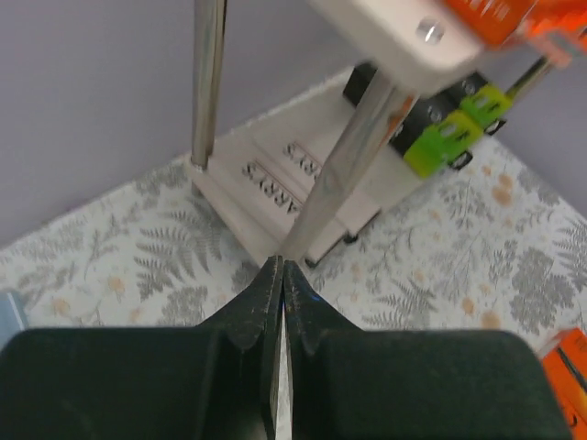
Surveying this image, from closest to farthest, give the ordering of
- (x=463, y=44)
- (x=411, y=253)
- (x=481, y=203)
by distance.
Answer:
(x=463, y=44) < (x=411, y=253) < (x=481, y=203)

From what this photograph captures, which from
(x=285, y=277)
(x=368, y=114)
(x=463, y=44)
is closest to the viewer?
(x=285, y=277)

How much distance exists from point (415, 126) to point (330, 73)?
0.238 m

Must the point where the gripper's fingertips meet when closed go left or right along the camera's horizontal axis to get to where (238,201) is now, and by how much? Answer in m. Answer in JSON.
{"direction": "left", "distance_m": 0.051}

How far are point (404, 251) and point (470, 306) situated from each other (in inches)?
4.68

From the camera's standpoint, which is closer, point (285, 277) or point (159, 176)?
point (285, 277)

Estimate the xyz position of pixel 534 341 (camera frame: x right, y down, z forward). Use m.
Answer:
(0.352, 0.168, 0.504)

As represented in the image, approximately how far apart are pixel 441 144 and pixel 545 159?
365 mm

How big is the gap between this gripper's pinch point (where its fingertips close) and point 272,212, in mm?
236

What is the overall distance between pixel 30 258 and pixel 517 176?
77.1 centimetres

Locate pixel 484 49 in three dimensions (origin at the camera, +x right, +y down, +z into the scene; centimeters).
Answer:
(8.8, -7.7, 15.7)

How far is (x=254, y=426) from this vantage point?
0.214 feet

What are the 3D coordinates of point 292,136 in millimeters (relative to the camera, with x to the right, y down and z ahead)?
(7, -107, 441)

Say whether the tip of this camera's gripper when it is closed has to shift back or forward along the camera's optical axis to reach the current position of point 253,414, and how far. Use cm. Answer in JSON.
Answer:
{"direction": "back", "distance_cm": 8.8}

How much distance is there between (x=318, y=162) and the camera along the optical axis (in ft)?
1.409

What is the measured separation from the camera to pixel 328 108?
52.8 centimetres

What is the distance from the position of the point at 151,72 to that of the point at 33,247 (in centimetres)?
23.9

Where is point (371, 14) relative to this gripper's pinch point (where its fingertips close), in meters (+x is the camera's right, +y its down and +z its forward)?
(0.037, -0.106, 0.001)

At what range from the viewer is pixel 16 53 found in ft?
0.881

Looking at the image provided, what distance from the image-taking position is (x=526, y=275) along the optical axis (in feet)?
1.823

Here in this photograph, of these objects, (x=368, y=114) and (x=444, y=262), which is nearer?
(x=368, y=114)

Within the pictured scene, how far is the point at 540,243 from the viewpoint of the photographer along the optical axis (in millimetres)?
594

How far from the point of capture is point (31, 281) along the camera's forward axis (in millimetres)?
389

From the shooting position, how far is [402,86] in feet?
0.515

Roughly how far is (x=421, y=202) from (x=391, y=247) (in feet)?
0.357

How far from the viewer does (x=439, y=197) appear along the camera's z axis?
58.7 cm

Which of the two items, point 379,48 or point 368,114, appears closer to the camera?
point 379,48
